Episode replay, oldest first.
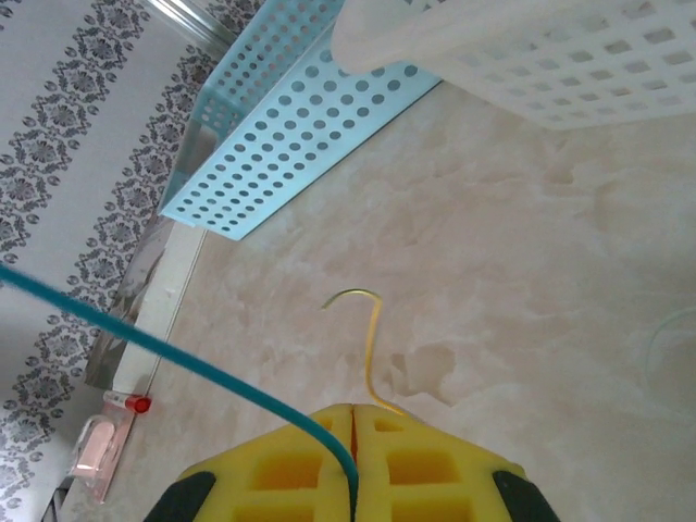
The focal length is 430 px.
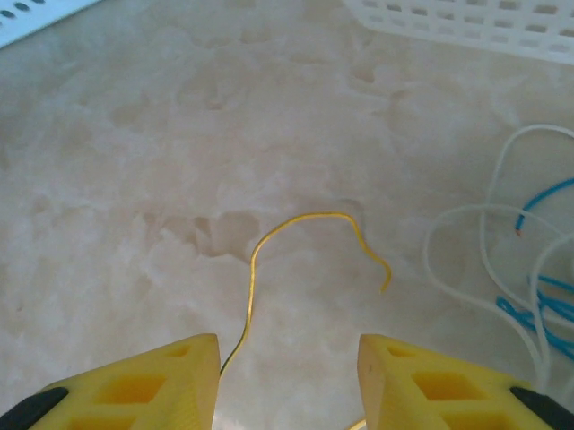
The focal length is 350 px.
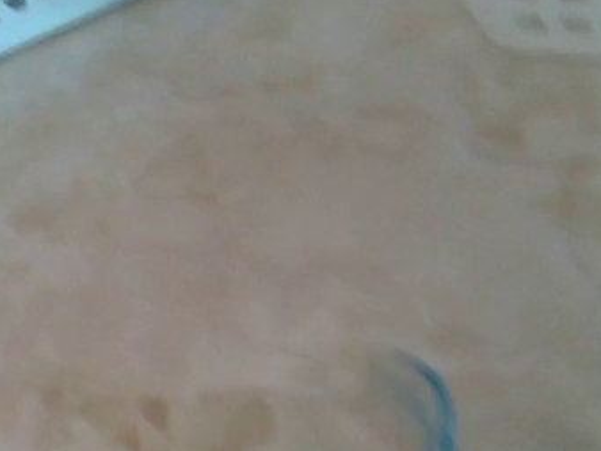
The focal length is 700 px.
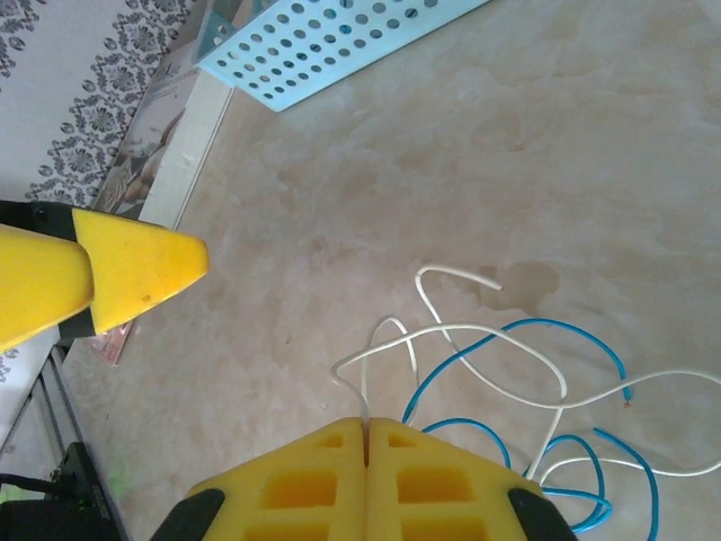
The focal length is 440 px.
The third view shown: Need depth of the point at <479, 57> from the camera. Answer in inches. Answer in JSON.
{"answer_in": 8.3}
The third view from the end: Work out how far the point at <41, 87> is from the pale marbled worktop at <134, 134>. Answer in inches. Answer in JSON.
{"answer_in": 4.3}
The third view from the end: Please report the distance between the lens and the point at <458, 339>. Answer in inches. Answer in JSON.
{"answer_in": 5.6}
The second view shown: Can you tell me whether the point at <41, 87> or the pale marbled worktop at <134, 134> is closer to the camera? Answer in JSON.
{"answer": "pale marbled worktop at <134, 134>"}
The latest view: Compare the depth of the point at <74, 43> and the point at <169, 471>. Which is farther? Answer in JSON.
{"answer": "point at <74, 43>"}
